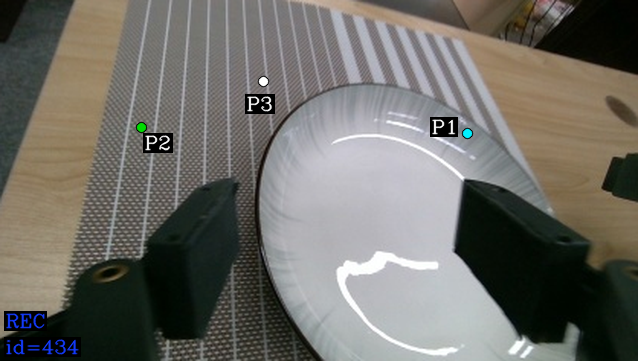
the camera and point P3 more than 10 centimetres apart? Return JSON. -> {"value": true}
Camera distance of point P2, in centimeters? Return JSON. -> {"value_cm": 17.3}
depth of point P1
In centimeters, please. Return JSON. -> {"value_cm": 22.1}
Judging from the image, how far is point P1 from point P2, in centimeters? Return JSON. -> {"value_cm": 19.8}
